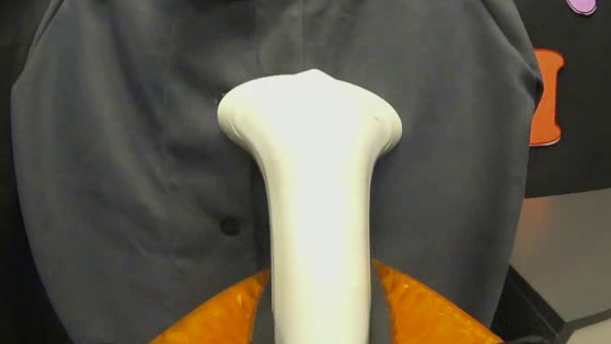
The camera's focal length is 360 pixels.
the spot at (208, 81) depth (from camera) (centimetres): 25
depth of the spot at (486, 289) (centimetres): 23
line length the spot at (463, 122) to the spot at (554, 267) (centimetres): 18
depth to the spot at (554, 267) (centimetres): 25
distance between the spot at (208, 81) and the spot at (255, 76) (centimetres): 4
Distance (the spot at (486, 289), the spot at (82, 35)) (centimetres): 40
